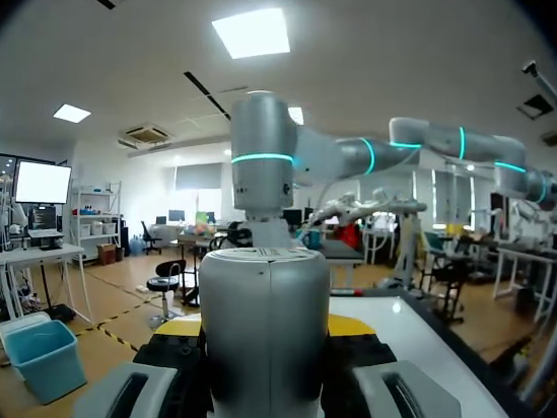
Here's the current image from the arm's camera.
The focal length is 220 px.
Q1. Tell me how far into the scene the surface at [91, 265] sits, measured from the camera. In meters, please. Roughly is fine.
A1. Looks like 2.83 m.

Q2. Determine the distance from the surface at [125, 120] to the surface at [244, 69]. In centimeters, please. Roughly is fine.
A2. About 223 cm.

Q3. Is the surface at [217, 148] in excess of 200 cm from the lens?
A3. yes

